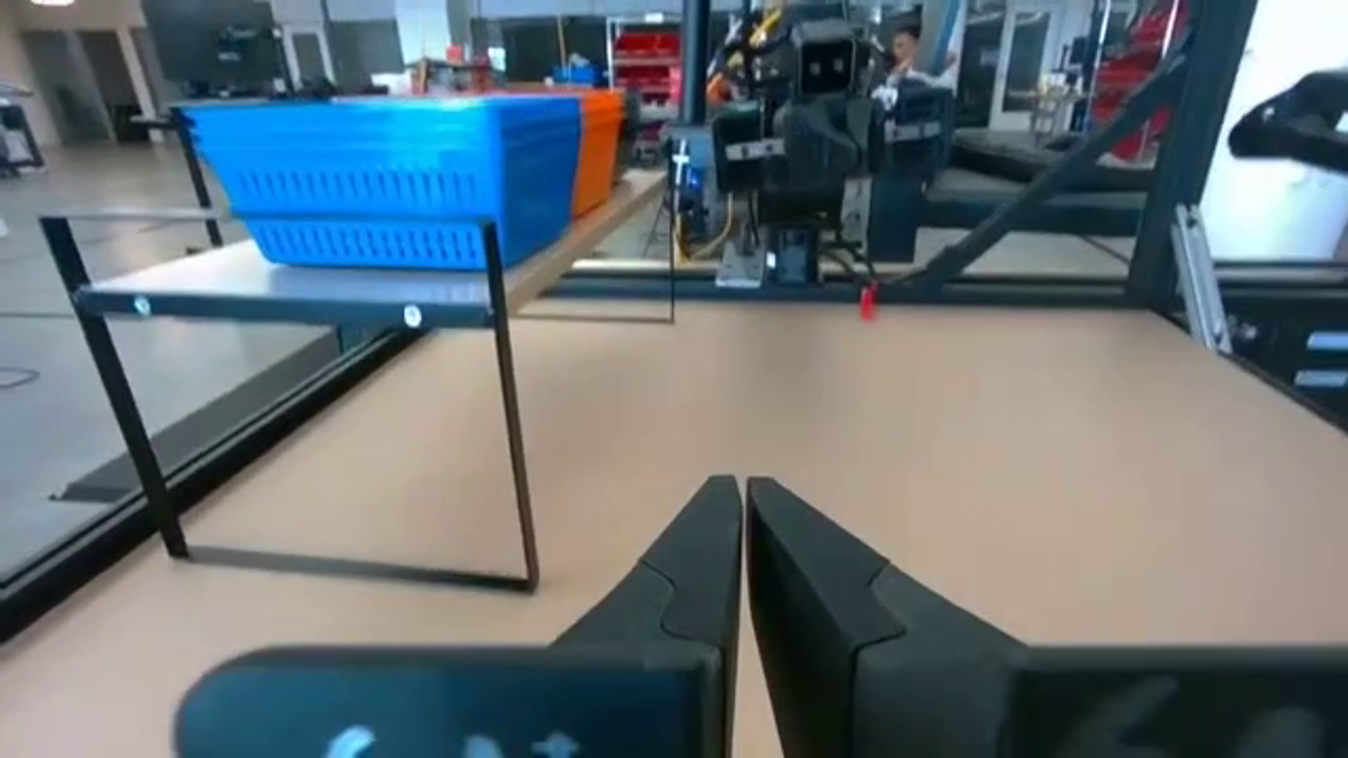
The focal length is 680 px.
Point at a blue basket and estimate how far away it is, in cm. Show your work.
Position in the image: (371, 158)
Edge pixels: (384, 103), (388, 267)
Size in the image = sqrt((388 - 384)^2 + (267 - 103)^2) = 164 px
True size: about 7.0 cm
Distance from the camera = focal length * true size / size in the image = 680 * 7.0 / 164 = 29.0 cm
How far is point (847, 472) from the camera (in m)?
0.350
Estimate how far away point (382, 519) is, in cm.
32.8
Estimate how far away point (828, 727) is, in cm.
6.5
